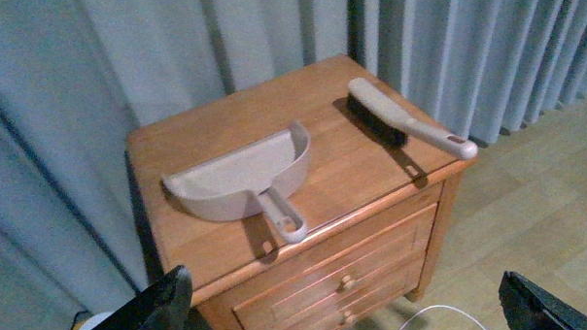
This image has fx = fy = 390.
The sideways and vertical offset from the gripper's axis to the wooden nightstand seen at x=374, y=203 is 8.0 cm to the right and 20.2 cm down.
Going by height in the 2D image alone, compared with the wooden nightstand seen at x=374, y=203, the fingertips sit lower.
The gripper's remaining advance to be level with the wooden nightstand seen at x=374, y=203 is 38.6 cm.
